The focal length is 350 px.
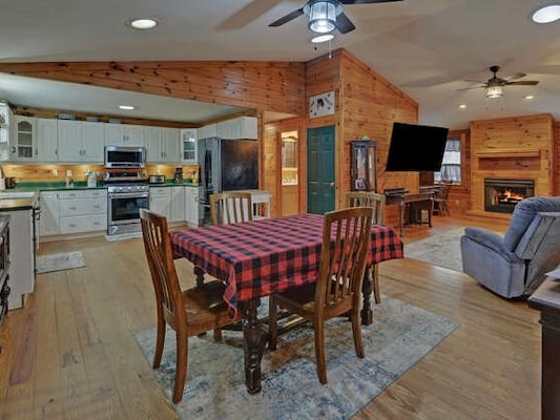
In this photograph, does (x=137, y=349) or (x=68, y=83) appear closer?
(x=137, y=349)

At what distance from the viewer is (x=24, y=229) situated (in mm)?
3134

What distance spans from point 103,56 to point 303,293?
3.41 metres

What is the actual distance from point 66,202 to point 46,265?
190 centimetres

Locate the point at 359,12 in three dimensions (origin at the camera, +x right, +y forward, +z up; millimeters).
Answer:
(934, 4025, 2306)

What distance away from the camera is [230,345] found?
242 cm

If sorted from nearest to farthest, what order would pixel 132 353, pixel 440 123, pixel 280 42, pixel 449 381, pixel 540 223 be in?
pixel 449 381
pixel 132 353
pixel 540 223
pixel 280 42
pixel 440 123

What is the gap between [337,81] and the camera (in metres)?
5.49

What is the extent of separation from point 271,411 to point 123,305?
1.98m

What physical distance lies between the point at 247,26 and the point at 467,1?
244 cm

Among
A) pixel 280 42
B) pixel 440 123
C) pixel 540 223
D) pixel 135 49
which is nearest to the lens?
pixel 540 223

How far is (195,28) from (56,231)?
174 inches

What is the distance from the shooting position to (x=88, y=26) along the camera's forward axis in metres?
2.91

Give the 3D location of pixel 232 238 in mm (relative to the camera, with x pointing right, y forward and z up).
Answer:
(-298, 2234, -184)

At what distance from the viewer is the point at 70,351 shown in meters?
2.42

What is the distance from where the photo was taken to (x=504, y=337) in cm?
245

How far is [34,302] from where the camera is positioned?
3247mm

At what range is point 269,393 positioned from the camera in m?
1.90

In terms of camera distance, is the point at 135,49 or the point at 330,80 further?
the point at 330,80

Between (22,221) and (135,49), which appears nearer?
(22,221)

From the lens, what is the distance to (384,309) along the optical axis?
2.98 m

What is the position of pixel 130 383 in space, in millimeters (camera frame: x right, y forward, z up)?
(-854, 2037, -999)

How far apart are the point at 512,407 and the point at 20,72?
499cm
